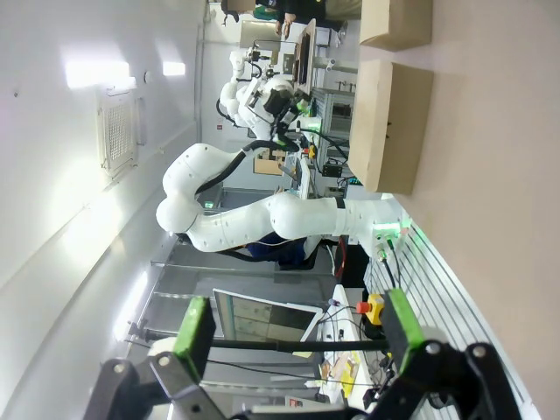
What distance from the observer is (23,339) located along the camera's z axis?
1421 millimetres

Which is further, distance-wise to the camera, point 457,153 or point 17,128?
point 17,128

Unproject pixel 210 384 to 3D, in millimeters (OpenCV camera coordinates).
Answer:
(-605, 1466, 2405)

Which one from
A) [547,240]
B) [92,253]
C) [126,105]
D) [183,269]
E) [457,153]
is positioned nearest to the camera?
[547,240]

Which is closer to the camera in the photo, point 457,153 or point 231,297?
point 457,153

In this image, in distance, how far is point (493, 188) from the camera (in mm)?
331

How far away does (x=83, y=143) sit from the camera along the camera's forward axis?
2.16 metres

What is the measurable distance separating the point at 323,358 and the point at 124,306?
8.159ft

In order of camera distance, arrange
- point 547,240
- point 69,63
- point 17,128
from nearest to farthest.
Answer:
1. point 547,240
2. point 17,128
3. point 69,63

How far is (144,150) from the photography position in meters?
3.36

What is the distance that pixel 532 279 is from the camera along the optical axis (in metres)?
0.25

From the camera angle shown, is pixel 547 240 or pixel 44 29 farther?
pixel 44 29

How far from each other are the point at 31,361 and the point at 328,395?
195.2cm

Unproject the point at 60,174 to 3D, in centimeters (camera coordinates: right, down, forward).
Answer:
(-160.8, -29.8, 189.7)

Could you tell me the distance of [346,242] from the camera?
2.32 metres

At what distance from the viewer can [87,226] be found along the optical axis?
2.27m

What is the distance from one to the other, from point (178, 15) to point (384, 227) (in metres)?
4.54

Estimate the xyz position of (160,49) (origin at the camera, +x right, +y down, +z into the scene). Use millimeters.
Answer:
(-1535, -2125, 3438)

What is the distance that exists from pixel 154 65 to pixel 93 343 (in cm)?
315.1

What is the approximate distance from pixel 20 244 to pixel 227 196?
3.67 meters

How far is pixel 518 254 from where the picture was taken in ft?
0.91

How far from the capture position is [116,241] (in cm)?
282.6

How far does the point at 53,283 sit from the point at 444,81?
2.46m
